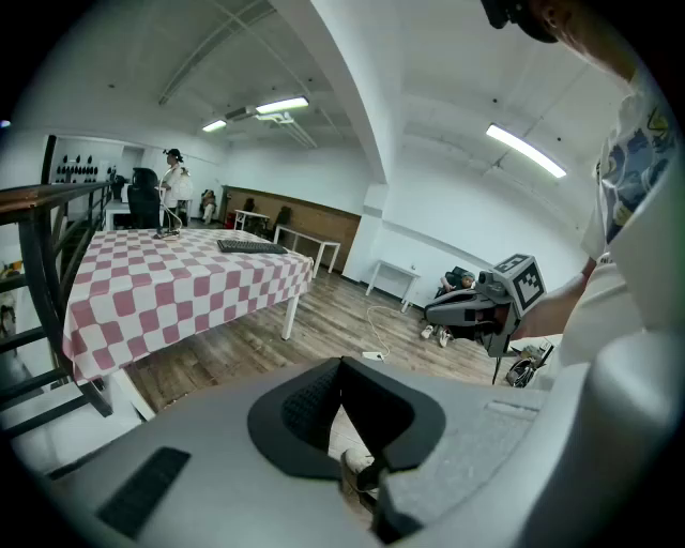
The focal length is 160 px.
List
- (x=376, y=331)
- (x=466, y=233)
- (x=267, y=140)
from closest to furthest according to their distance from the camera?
(x=376, y=331), (x=466, y=233), (x=267, y=140)

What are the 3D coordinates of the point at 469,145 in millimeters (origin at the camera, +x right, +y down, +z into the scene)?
(2272, -2336, 1986)

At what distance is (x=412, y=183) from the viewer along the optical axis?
2964 millimetres

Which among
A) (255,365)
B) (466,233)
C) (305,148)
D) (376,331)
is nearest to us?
(255,365)

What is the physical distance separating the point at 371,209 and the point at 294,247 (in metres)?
2.178

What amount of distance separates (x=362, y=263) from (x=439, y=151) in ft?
9.678

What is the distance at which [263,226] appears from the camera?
4365 millimetres

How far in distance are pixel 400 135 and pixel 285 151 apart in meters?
3.234

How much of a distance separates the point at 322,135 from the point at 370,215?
257.6cm

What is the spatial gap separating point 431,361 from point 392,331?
668mm

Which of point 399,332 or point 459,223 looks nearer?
point 399,332

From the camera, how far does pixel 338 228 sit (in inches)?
148.62

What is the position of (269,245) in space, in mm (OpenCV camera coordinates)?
(-516, -208, 1078)

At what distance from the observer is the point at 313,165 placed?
364.4 cm

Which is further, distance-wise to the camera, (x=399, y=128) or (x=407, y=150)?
(x=407, y=150)

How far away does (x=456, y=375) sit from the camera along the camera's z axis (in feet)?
5.067

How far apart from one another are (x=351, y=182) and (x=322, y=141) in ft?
4.790

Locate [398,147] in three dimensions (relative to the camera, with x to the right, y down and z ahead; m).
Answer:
(1.093, -2.494, 2.584)

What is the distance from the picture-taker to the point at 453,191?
8.935 ft

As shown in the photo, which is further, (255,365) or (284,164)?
(284,164)

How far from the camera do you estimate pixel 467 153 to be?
2.194 m

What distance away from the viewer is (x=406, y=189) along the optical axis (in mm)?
3041

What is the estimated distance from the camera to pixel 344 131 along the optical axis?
9.728 ft
